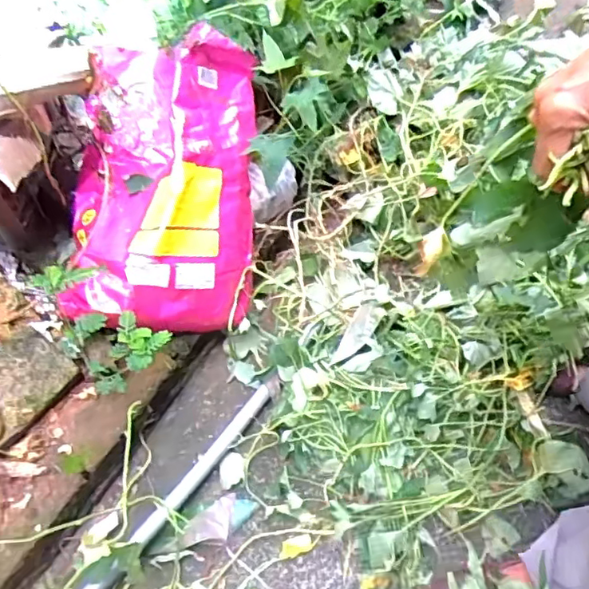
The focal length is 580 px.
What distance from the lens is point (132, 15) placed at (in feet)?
3.060

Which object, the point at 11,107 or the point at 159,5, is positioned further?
the point at 159,5

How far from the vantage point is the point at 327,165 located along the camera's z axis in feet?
3.496

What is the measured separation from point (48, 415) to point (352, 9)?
884 millimetres

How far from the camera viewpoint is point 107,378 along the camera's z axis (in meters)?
0.884

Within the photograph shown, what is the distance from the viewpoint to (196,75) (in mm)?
888

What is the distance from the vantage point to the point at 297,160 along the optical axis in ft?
3.375

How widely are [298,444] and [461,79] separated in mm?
775

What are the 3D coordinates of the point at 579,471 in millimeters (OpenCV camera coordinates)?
(409, 253, 830)

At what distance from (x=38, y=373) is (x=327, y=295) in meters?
0.486

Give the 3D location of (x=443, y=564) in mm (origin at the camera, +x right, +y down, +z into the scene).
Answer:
(219, 397, 853)

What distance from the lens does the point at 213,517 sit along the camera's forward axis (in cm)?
89.7

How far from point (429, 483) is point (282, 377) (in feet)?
0.946

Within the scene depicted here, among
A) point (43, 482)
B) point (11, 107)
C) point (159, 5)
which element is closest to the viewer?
point (11, 107)

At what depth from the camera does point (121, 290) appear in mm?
868

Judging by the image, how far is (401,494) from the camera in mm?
909

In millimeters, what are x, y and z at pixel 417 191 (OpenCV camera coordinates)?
(220, -185, 1040)

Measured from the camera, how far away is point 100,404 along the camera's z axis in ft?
2.910

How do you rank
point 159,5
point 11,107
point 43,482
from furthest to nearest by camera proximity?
point 159,5 → point 43,482 → point 11,107

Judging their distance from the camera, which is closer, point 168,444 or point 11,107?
point 11,107

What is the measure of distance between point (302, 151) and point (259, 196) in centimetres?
11.3

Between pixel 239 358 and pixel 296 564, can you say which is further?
pixel 239 358

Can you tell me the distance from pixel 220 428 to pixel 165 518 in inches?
6.69
